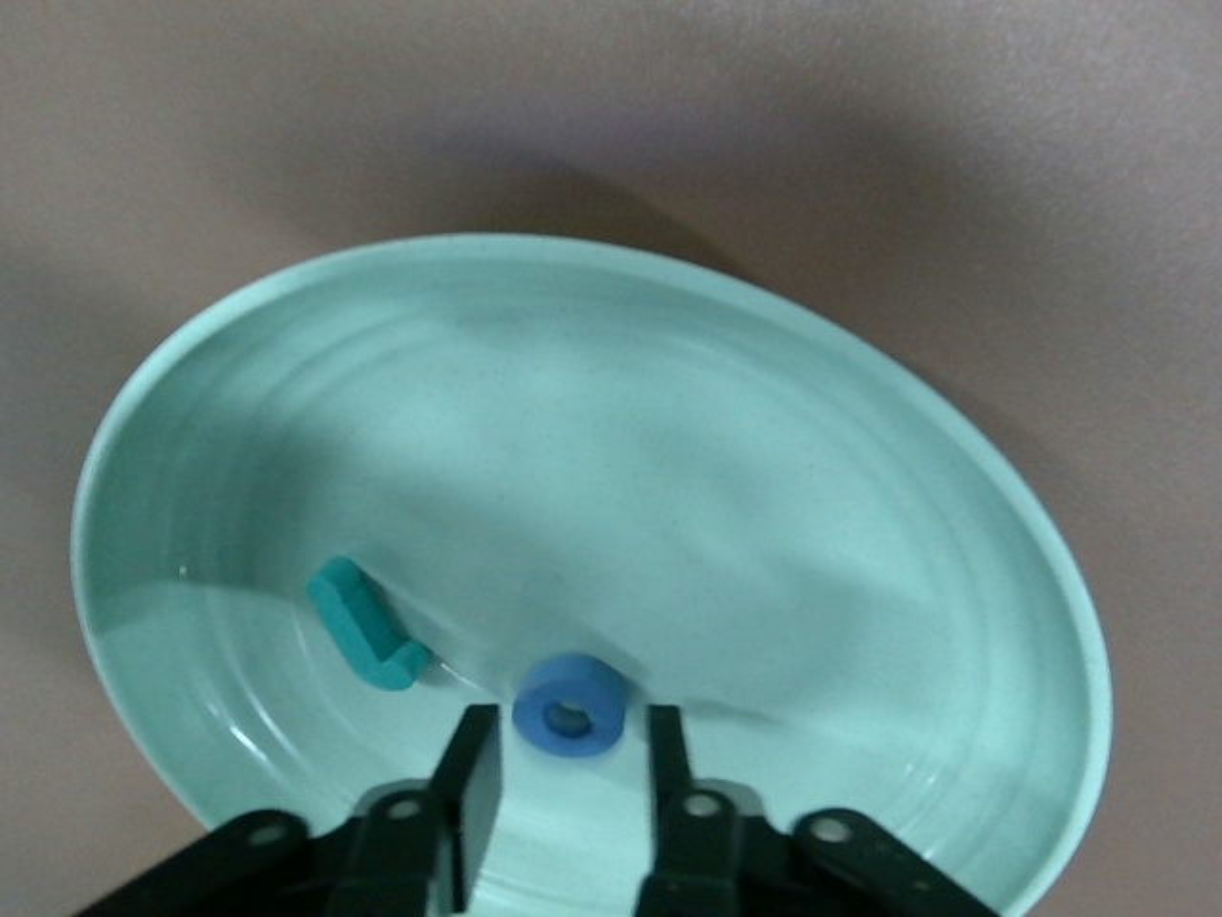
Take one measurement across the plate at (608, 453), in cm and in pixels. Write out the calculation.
Real size ≈ 17.7 cm
Edge pixels: (75, 575), (1079, 575)
Size in the image = 1079 - 75 = 1004 px
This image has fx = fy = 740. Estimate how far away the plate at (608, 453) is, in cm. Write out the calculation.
Depth = focal length × real size / size in the image = 740 × 17.7 / 1004 = 13.0 cm
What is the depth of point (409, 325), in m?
0.125
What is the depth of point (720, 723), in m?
0.164
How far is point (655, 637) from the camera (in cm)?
15.6
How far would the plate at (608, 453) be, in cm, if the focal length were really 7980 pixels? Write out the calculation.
Depth = focal length × real size / size in the image = 7980 × 17.7 / 1004 = 140.7 cm
